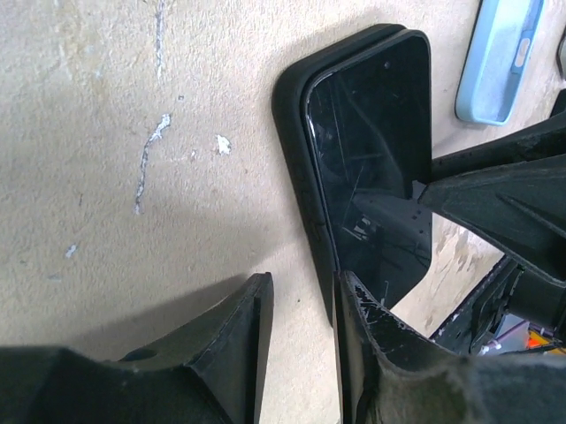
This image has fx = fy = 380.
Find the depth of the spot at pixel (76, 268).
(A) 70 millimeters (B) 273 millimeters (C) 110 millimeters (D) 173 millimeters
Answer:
(C)
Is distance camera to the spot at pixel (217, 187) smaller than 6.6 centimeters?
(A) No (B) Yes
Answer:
(A)
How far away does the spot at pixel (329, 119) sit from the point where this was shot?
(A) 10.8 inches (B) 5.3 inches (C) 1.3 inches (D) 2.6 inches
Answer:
(B)
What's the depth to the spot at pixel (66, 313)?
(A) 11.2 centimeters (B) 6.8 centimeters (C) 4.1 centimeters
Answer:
(A)
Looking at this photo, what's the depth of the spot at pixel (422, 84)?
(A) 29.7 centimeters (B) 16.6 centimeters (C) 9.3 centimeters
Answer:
(B)
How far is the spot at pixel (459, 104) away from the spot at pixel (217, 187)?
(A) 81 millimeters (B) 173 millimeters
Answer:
(B)
